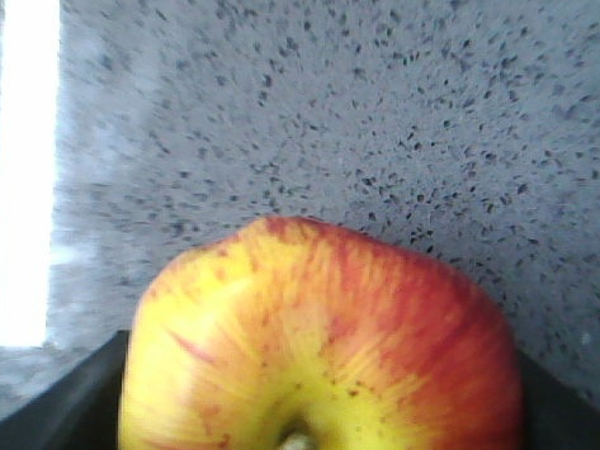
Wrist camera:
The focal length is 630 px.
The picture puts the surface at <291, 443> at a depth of 0.096 metres.
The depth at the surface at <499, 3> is 0.168 metres.
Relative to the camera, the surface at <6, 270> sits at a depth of 0.180 metres.
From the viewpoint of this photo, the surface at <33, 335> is 0.180 metres away.
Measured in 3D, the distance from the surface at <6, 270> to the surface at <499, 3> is 0.155 metres.
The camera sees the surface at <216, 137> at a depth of 0.174 metres.
